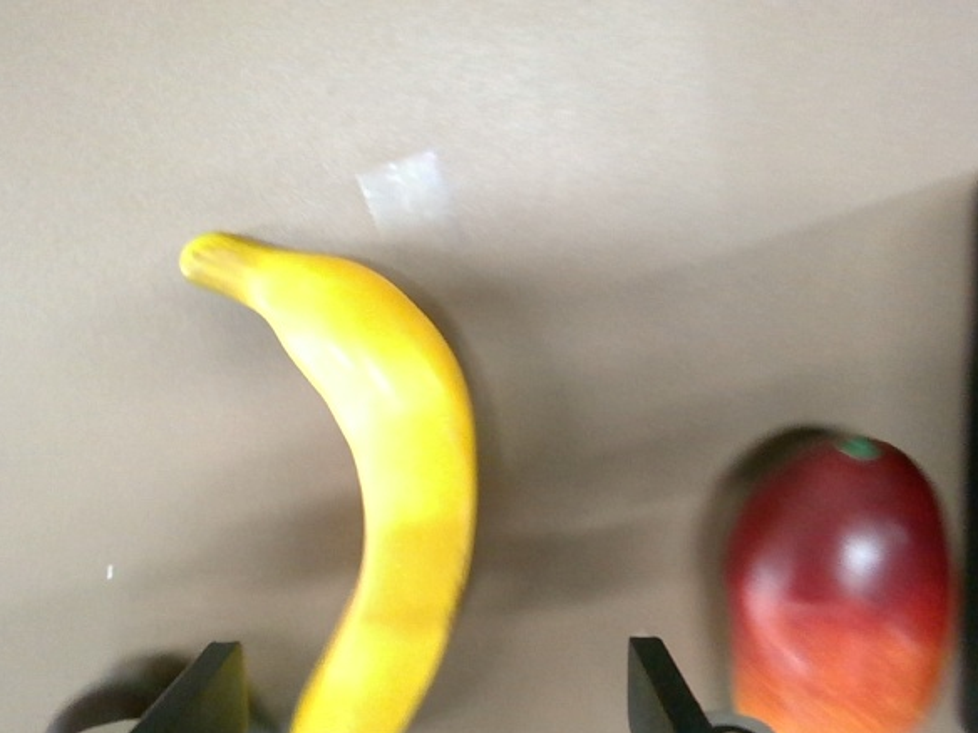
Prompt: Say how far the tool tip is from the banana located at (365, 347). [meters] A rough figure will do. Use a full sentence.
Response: The distance from the fingertips to the banana located at (365, 347) is 0.08m.

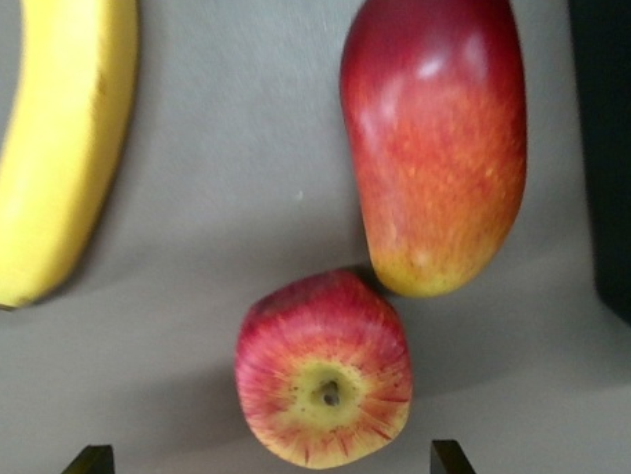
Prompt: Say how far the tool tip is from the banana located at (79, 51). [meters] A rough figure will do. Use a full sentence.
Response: The distance from the fingertips to the banana located at (79, 51) is 0.15m.

